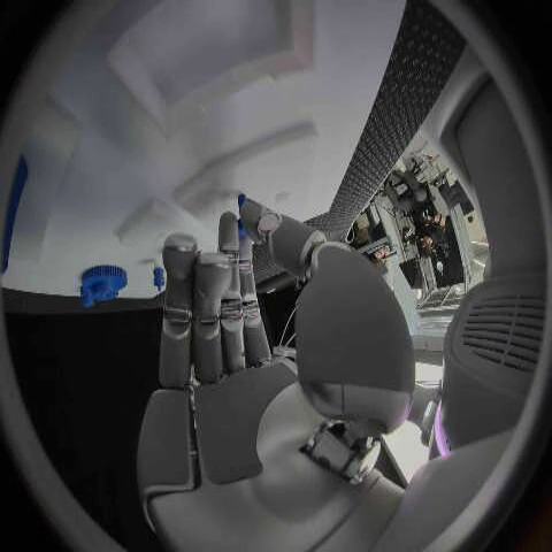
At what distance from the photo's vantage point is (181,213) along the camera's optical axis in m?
0.115

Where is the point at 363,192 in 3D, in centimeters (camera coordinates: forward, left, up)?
(22.5, -16.0, 11.5)

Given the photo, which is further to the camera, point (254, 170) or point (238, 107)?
point (254, 170)

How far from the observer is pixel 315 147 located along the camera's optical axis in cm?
10.6

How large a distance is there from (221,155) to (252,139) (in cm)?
2.2

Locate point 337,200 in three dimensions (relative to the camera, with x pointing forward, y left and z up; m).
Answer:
(0.224, -0.105, 0.096)

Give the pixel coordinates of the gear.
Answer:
(101, 282)

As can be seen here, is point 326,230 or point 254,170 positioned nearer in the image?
point 254,170

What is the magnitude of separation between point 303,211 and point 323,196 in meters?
0.034

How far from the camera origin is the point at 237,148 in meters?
0.087

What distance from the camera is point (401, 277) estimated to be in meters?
2.288

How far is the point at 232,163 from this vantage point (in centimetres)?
9.3

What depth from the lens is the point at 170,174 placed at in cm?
8.1

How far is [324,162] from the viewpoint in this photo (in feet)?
0.416

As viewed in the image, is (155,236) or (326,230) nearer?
(155,236)

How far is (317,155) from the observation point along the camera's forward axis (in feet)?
0.378

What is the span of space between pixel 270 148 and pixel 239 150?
0.021 metres

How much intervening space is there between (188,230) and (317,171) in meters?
0.138
